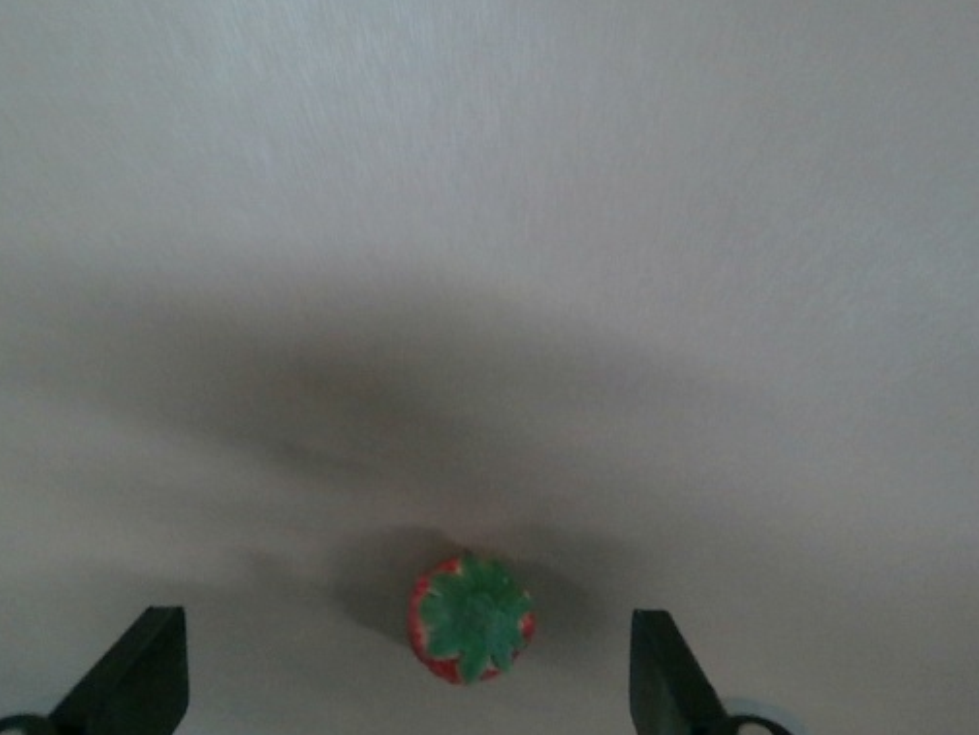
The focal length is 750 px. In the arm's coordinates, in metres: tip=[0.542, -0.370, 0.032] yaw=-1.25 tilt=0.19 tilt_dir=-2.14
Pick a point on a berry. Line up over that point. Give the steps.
Berry: at (472, 617)
Spot straight below the gripper: (402, 543)
Offset right in the picture ~ 0.016 m
Offset up in the picture ~ -0.012 m
Picture right, in the arm's axes = (cos(yaw), sin(yaw)) = (cos(-1.25), sin(-1.25)) = (0.315, -0.949)
Picture up, in the arm's axes = (-sin(yaw), cos(yaw)) = (0.949, 0.315)
Move = offset right * picture right + offset up * picture up = 0.016 * (0.315, -0.949) + (-0.012) * (0.949, 0.315) = (-0.006, -0.019) m
New position = tip + move = (0.542, -0.370) + (-0.006, -0.019) = (0.536, -0.389) m
Length of the move = sqrt((-0.006)**2 + (-0.019)**2) = 0.01992 m
Lined up before the move (within 0.02 m)? 0.01992 < 0.02, so yes
